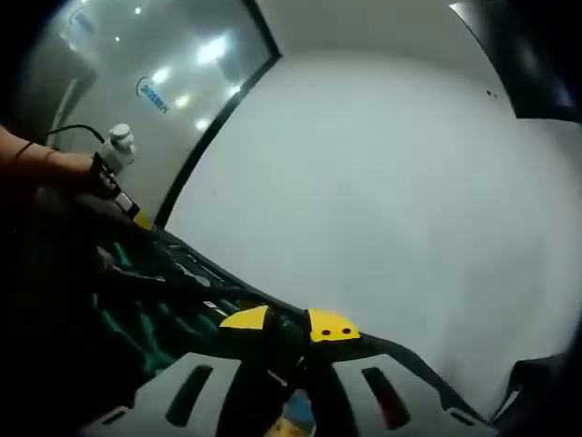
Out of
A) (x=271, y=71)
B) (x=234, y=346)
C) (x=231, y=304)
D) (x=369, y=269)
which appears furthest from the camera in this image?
(x=271, y=71)

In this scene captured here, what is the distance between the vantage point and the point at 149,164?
77.5 centimetres

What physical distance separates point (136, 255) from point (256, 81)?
1.37 m

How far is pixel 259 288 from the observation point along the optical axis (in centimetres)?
67.2

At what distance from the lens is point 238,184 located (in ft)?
2.81

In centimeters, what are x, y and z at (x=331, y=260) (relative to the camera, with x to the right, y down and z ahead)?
(13.2, 13.7, 63.2)

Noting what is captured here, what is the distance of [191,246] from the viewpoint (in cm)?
82.8

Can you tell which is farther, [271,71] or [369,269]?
[271,71]

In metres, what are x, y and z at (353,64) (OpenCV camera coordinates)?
(0.406, -0.995, 0.943)

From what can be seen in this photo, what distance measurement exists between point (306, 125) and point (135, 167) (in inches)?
33.76

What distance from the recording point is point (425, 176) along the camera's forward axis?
608 millimetres

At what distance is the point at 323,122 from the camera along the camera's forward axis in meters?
0.83

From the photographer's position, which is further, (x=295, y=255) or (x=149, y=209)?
(x=149, y=209)

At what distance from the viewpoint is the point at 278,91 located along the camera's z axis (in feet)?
3.37

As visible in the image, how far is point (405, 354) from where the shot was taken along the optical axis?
358 millimetres

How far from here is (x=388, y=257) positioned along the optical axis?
575 mm

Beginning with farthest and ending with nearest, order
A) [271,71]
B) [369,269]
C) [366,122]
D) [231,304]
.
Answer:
[271,71] > [366,122] > [369,269] > [231,304]

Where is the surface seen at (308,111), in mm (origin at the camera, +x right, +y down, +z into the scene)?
(89, -537, 885)

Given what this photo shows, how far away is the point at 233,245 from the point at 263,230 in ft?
0.47

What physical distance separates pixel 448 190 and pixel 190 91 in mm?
1307

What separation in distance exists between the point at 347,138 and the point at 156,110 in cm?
92.2

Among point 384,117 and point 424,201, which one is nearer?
point 424,201

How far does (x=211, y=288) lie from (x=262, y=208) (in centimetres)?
49.1
